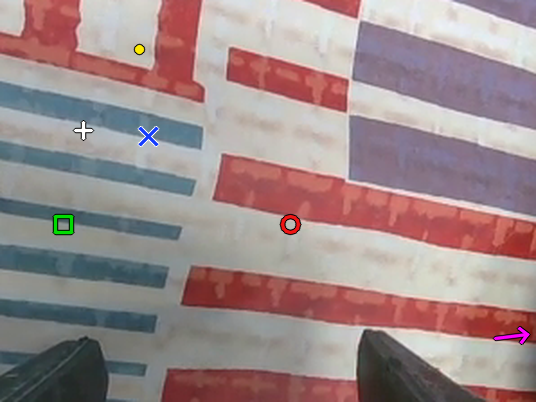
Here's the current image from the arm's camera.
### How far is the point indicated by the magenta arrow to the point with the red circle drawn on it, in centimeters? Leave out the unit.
8.6

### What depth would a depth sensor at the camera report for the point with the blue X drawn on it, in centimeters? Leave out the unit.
15.2

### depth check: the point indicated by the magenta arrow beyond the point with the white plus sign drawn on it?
yes

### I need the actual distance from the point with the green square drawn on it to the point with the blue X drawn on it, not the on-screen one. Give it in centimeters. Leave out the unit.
2.6

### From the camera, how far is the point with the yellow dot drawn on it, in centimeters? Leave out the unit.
15.1

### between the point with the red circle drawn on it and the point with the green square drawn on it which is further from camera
point with the red circle drawn on it

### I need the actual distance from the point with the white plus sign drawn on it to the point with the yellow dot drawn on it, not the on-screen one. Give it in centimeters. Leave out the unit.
2.1

